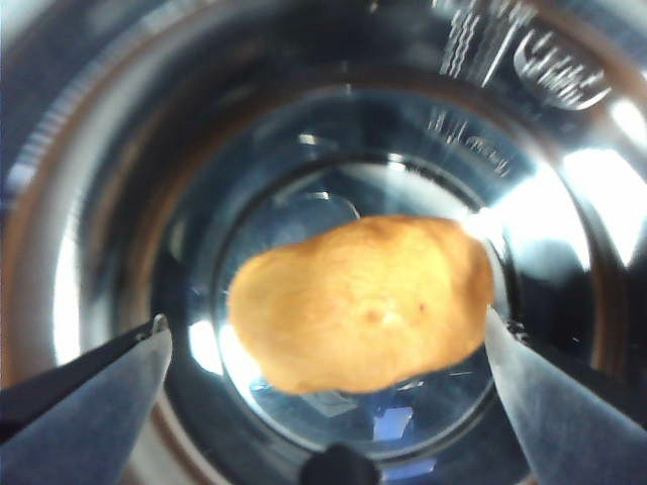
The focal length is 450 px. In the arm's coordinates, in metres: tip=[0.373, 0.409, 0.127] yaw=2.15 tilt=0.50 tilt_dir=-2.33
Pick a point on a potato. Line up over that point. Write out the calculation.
Potato: pixel (363, 302)
Spot straight below the gripper: (333, 327)
Gap right in the image ~ 0.010 m
Gap up in the image ~ 0.008 m
Image right, in the arm's axes = (cos(yaw), sin(yaw)) = (cos(2.15), sin(2.15)) = (-0.547, 0.837)
Image up, in the arm's axes = (-sin(yaw), cos(yaw)) = (-0.837, -0.547)
Move = gap right * image right + gap up * image up = 0.010 * (-0.547, 0.837) + 0.008 * (-0.837, -0.547) = (-0.012, 0.004) m
New position = tip + move = (0.373, 0.409) + (-0.012, 0.004) = (0.361, 0.413) m
Distance to move = sqrt((-0.012)**2 + 0.004**2) = 0.013 m
Lined up already (within 0.02 m)? 0.013 < 0.02, so yes
